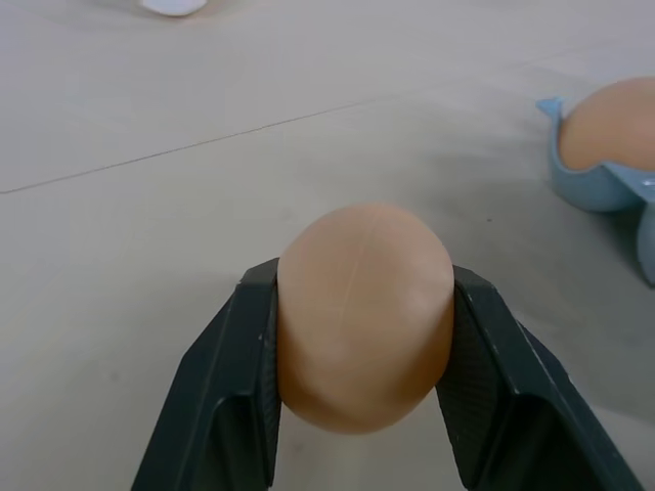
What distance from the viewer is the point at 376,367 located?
0.07 meters

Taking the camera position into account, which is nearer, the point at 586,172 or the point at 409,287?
the point at 409,287

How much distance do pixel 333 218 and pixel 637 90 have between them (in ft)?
0.40

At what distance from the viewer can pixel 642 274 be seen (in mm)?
137

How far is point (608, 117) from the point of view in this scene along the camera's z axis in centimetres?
13.6

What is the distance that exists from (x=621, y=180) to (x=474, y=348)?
0.10m

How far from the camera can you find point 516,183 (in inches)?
6.31

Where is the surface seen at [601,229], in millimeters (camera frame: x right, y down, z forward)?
(103, -7, 149)

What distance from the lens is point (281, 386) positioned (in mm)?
73

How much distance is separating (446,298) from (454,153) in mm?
109

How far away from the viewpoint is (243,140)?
16.2 cm

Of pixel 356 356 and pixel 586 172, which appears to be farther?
pixel 586 172

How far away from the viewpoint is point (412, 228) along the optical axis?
81 mm

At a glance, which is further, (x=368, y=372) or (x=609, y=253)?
(x=609, y=253)

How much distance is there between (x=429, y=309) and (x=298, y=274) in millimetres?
25

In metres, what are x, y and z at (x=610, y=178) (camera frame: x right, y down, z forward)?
(0.096, -0.023, 0.134)

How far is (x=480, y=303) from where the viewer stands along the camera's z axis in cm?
7.2

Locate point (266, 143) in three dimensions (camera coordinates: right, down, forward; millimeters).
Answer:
(-24, -42, 162)

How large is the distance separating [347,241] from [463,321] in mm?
25

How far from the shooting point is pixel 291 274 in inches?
3.04

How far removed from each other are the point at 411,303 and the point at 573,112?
0.425 feet
